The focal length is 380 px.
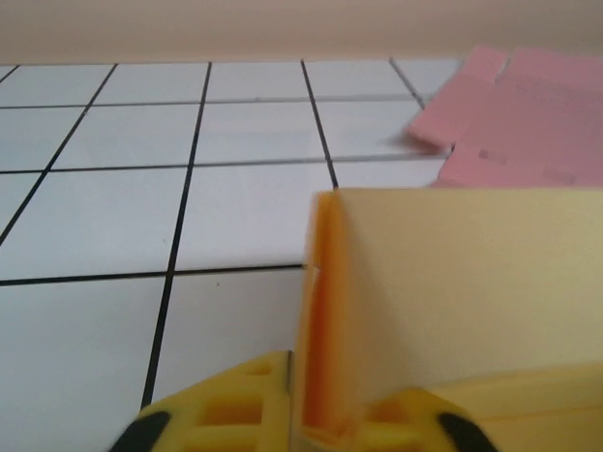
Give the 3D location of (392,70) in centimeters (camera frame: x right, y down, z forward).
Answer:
(9.7, -16.7, 41.1)

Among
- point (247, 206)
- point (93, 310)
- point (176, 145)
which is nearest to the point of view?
point (93, 310)

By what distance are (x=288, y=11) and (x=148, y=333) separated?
1.274 feet

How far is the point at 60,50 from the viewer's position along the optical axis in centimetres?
42.9

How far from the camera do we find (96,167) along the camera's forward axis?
0.269 m

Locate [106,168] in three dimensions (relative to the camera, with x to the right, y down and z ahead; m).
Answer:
(-0.137, -0.040, 0.268)

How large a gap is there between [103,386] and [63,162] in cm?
18.5

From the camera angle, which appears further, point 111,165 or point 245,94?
point 245,94

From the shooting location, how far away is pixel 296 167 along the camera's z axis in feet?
0.897

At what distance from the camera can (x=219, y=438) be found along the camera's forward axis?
58 mm

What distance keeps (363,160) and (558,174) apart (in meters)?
0.139

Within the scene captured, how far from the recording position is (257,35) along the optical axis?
1.444 feet

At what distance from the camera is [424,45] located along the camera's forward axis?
465mm

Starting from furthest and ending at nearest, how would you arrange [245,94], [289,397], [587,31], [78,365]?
[587,31]
[245,94]
[78,365]
[289,397]

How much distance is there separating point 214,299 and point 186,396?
12.2 cm

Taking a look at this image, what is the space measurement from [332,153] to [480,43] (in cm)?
31.6

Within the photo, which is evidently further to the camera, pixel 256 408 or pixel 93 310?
pixel 93 310

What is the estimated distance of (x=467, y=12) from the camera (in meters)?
0.445

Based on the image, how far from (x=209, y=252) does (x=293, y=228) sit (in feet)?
0.166

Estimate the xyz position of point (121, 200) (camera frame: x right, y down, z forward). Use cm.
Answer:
(-11.5, -1.6, 24.2)

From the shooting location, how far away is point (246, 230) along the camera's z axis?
0.738 feet

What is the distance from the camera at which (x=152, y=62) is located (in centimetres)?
41.5

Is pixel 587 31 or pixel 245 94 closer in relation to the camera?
pixel 245 94
